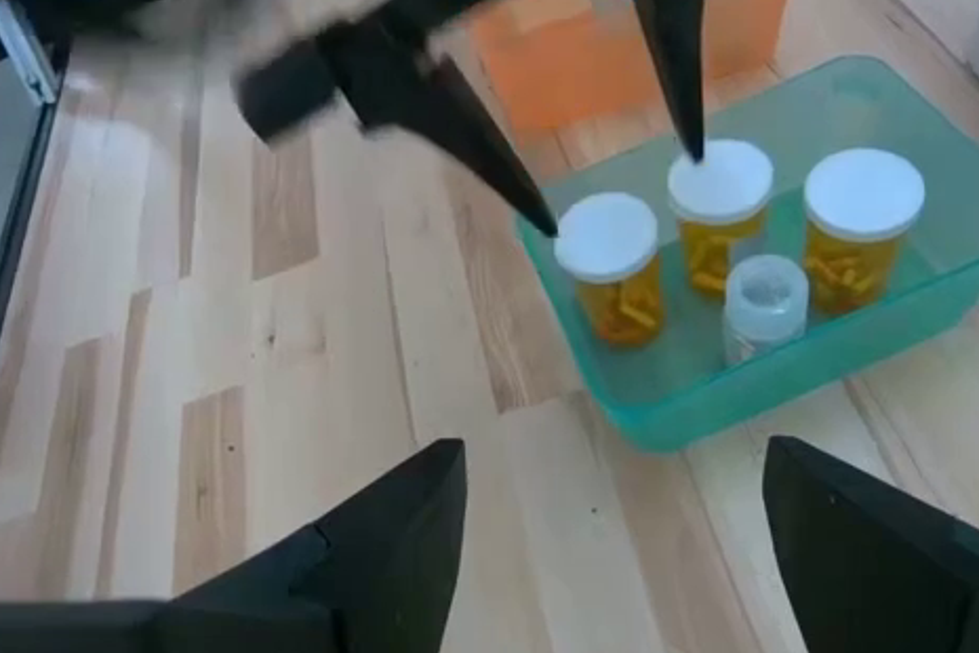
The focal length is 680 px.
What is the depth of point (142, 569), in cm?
34.1
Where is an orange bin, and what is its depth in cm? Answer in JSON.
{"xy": [556, 38], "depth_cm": 37.9}
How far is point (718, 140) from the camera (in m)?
0.33
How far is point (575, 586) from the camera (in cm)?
29.0
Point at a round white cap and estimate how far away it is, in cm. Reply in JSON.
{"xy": [721, 186], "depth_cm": 29.3}
